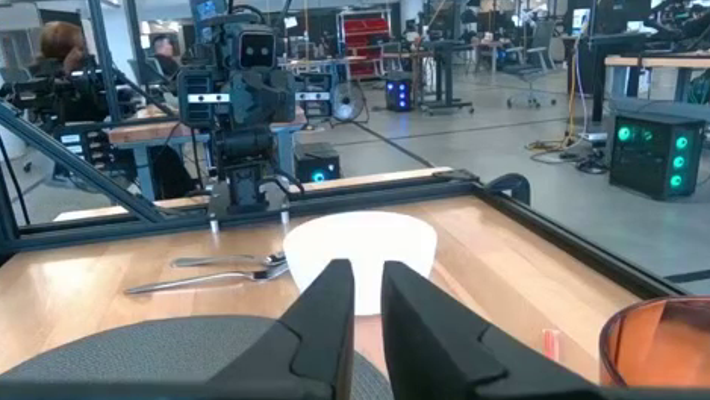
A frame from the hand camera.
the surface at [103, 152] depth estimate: 1.9m
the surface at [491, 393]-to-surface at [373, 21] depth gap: 4.8m
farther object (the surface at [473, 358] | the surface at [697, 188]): the surface at [697, 188]
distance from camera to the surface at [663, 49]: 3.5m
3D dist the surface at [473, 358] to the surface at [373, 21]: 5.1m
